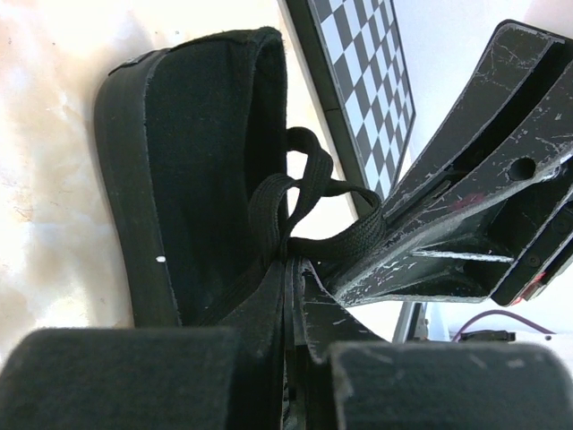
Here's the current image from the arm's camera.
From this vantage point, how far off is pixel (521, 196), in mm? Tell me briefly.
The camera is 149mm from pixel (521, 196).
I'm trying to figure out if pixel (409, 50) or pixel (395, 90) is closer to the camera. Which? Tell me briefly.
It's pixel (395, 90).
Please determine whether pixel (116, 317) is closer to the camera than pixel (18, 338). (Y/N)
N
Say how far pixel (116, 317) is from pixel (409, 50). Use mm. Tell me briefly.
I get 637mm.
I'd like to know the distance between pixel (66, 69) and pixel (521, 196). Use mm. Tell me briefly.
It's about 185mm.
